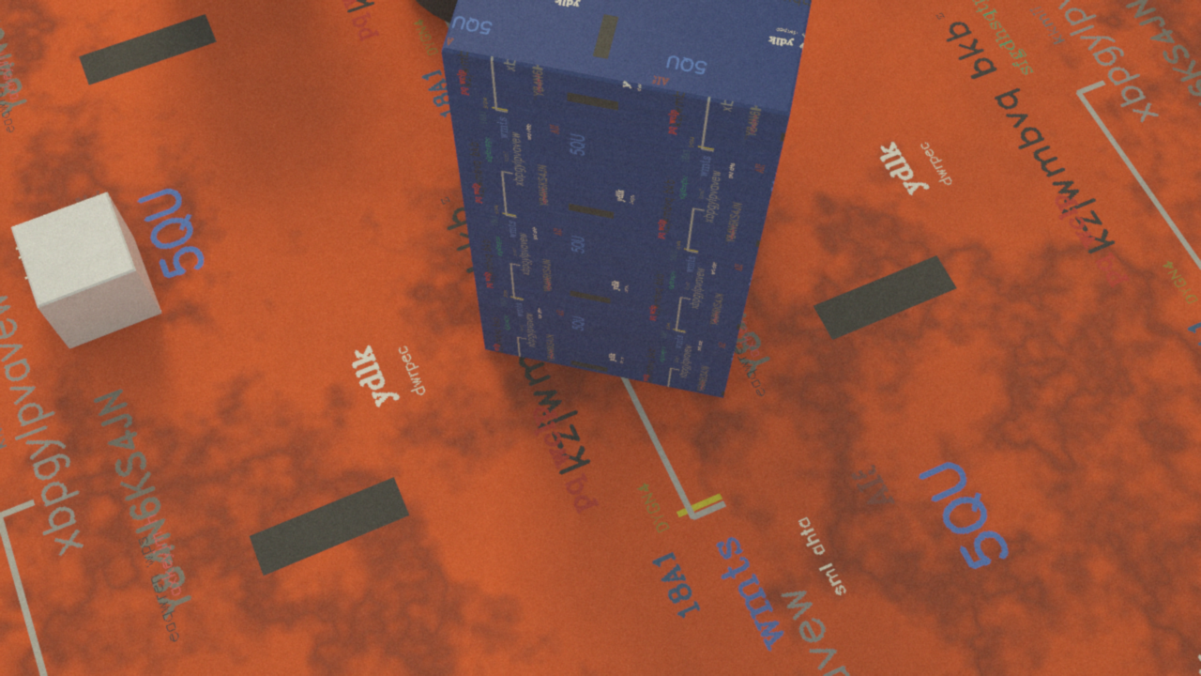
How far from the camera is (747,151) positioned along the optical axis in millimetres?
375

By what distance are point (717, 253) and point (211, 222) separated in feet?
0.74

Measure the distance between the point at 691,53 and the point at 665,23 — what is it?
12 mm

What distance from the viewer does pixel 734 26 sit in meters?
0.37

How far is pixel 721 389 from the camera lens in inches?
20.34

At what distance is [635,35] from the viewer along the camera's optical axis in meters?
0.37

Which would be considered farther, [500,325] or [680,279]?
[500,325]

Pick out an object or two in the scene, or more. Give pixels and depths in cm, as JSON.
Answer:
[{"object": "box", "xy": [620, 174], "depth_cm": 39.9}]

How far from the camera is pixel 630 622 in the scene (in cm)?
48.8

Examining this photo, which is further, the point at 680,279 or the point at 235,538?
the point at 235,538

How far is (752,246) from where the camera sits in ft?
1.38

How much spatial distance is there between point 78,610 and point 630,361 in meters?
0.21

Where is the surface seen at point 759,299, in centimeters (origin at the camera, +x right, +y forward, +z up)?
(6.1, 54.2, 1.5)

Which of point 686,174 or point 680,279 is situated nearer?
point 686,174

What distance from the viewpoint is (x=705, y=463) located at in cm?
51.3

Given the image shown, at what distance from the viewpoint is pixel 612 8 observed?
37.0cm

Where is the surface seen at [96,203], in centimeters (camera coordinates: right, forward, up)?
(-18.3, 51.5, 4.9)

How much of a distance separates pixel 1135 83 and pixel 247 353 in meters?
0.38
